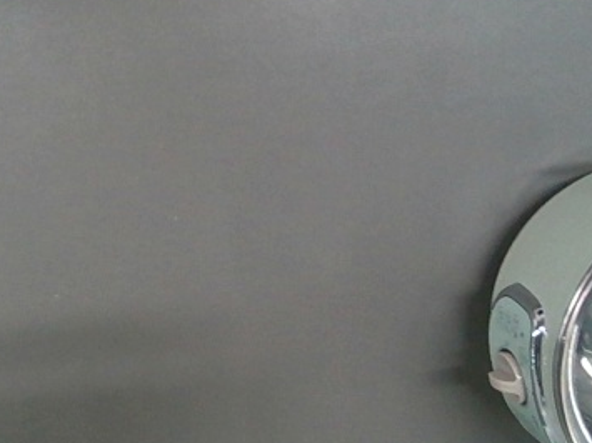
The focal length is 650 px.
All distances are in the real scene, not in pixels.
Distance, the point at 247,312 to the point at 481,204? Answer: 0.214 metres
How far off is the point at 539,202 from whoever took this picture? Answer: 0.554 metres
camera to the point at 481,204 distance pls Answer: 0.551 metres
how far apart the point at 559,95 and the point at 539,202 Answer: 0.086 metres
Give me the range from the camera to the point at 559,95. Answer: 0.541 metres
Find out if the point at 144,74 is farther than 0.3 metres from the camera Answer: yes
how about the point at 247,312, is it farther than 0.86 metres from the camera Answer: no
